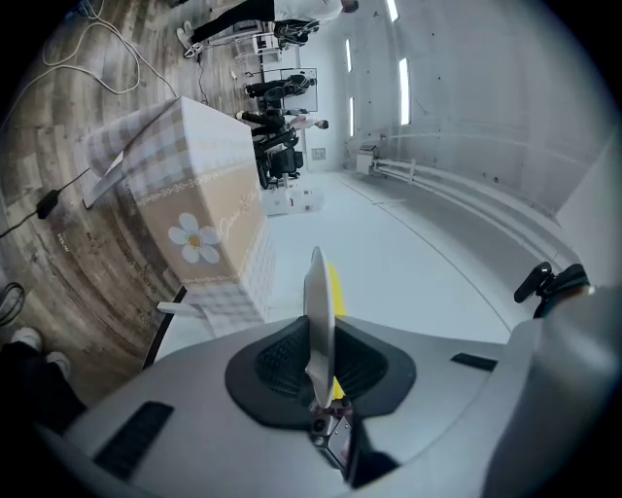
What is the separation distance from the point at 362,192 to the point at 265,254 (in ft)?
8.12

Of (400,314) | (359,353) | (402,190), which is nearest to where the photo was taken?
(359,353)

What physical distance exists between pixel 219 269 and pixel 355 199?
228.0 cm

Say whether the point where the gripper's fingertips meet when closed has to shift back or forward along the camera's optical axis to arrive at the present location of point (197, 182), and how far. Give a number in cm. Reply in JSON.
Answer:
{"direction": "forward", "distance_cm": 17.3}

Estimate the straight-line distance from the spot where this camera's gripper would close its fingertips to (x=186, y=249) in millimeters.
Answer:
481

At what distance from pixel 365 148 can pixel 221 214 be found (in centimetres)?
439.6

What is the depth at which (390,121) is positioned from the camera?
2.73m

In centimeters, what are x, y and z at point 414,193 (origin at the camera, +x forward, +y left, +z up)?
(256.9, -209.7, 102.2)

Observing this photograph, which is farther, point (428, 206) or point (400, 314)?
point (428, 206)

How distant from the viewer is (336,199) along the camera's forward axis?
2.35 meters

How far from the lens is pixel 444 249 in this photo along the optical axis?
108.1cm

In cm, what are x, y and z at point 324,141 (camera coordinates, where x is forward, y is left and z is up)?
(452.2, -41.1, 354.6)

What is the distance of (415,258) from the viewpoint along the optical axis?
40.50 inches

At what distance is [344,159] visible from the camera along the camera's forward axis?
4972 mm

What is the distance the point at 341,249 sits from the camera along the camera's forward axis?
120.2 cm

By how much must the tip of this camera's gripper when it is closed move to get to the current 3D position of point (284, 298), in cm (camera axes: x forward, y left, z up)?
(70.0, 17.1, -26.8)

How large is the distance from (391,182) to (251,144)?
351.2 cm

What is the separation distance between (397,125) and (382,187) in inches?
61.68

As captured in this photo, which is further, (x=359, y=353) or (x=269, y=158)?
(x=269, y=158)

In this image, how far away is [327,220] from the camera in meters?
1.70

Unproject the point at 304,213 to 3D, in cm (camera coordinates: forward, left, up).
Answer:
(191.6, 10.2, 39.0)

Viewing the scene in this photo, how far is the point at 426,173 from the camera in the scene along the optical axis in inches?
71.05

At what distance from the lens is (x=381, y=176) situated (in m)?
3.49

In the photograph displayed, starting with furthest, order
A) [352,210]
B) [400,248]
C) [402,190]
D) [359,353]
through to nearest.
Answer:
[402,190] > [352,210] > [400,248] > [359,353]

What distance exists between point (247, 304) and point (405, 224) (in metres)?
1.72

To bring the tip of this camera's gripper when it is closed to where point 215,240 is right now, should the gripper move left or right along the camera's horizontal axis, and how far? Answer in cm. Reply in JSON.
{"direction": "left", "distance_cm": 28.5}

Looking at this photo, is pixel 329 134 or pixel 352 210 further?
pixel 329 134
